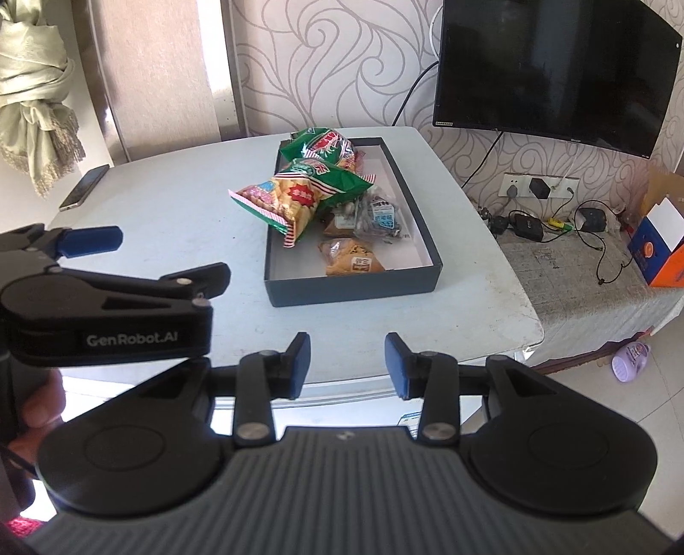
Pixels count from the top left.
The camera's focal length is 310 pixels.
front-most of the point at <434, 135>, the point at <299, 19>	point at <299, 19>
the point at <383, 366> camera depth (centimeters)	27.1
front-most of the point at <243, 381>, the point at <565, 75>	point at <243, 381>
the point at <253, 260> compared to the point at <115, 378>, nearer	point at <115, 378>
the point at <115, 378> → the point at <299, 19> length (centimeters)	72.7
